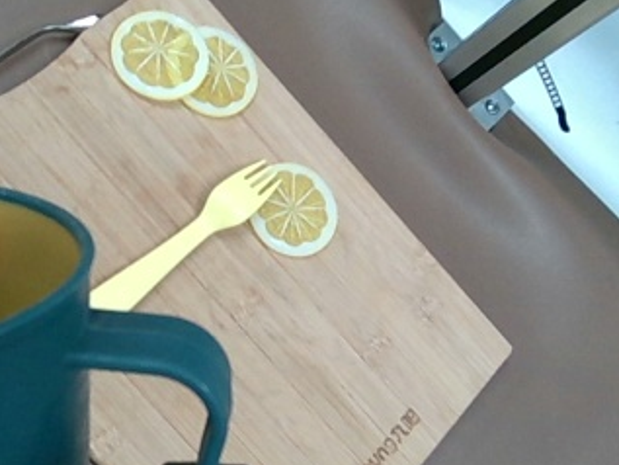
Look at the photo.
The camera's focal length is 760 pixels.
Comparing pixel (455, 36) and pixel (352, 233), the more distant object is pixel (455, 36).
Along the camera's viewing axis, pixel (282, 30) is 50.6 centimeters out.
From where the picture was taken, pixel (362, 446) is about 44.9 centimeters away.
